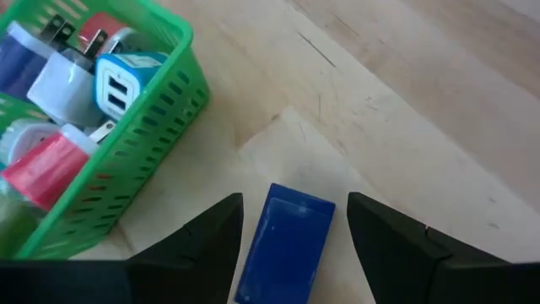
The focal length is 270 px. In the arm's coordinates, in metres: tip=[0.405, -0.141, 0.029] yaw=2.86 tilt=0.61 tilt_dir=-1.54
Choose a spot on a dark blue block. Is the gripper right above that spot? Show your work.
Dark blue block: pixel (287, 245)
Spot straight below the gripper: (304, 205)
Error right in the image ≈ -0.009 m
Error up in the image ≈ -0.019 m
Image right, in the arm's axes = (cos(yaw), sin(yaw)) = (cos(2.86), sin(2.86)) = (-0.961, 0.278)
Image up, in the arm's axes = (-sin(yaw), cos(yaw)) = (-0.278, -0.961)
Move = error right · image right + error up · image up = -0.009 · (-0.961, 0.278) + (-0.019) · (-0.278, -0.961) = (0.014, 0.016) m
New position = tip + move = (0.405, -0.141) + (0.014, 0.016) = (0.419, -0.125) m
Length of the move = √(0.014² + 0.016²) = 0.021 m
Lined up (within 0.02 m)? 0.021 ≥ 0.02, so no
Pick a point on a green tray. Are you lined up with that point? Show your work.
Green tray: pixel (144, 127)
Spot straight below the gripper: (304, 205)
Error right in the image ≈ -0.076 m
Error up in the image ≈ 0.038 m
Image right, in the arm's axes = (cos(yaw), sin(yaw)) = (cos(2.86), sin(2.86)) = (-0.961, 0.278)
Image up, in the arm's axes = (-sin(yaw), cos(yaw)) = (-0.278, -0.961)
Move = error right · image right + error up · image up = -0.076 · (-0.961, 0.278) + 0.038 · (-0.278, -0.961) = (0.062, -0.058) m
New position = tip + move = (0.405, -0.141) + (0.062, -0.058) = (0.467, -0.199) m
Length of the move = √(0.062² + (-0.058)²) = 0.085 m
Lined up (within 0.02 m)? 0.085 ≥ 0.02, so no
